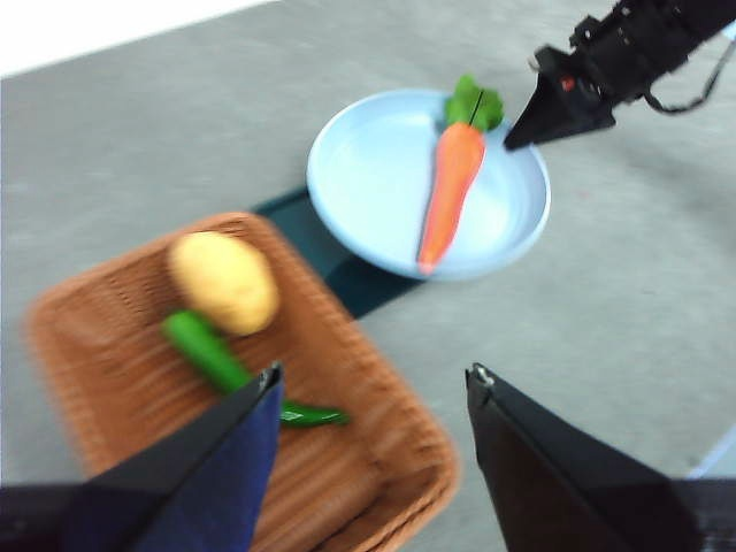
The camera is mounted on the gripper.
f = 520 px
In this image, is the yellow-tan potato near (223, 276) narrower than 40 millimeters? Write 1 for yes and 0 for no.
0
